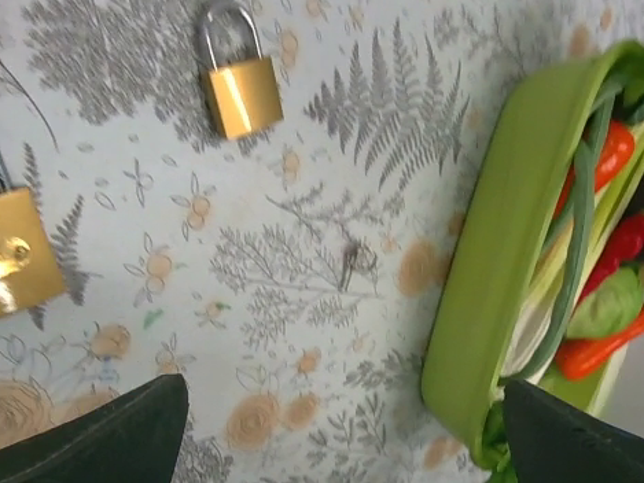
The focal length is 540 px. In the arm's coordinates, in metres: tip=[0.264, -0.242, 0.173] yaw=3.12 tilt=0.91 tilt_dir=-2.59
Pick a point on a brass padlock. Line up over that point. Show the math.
Brass padlock: pixel (243, 98)
Where the gripper would land: (97, 264)
Error right in the picture ~ 0.076 m
Error up in the picture ~ 0.069 m
Picture right, in the arm's axes = (cos(yaw), sin(yaw)) = (cos(3.12), sin(3.12)) = (-1.000, 0.022)
Picture up, in the arm's axes = (-sin(yaw), cos(yaw)) = (-0.022, -1.000)
Move = error right * picture right + error up * picture up = 0.076 * (-1.000, 0.022) + 0.069 * (-0.022, -1.000) = (-0.078, -0.067) m
Goal = tip + move = (0.264, -0.242) + (-0.078, -0.067) = (0.186, -0.309) m
Length of the move = sqrt((-0.078)**2 + (-0.067)**2) = 0.103 m
Lined up before moving (within 0.02 m)? 0.103 >= 0.02, so no
